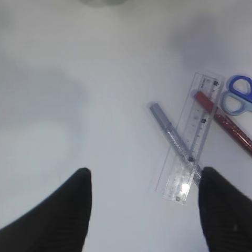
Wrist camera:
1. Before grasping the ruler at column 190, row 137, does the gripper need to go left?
no
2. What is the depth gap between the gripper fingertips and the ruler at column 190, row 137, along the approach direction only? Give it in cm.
~19.6 cm
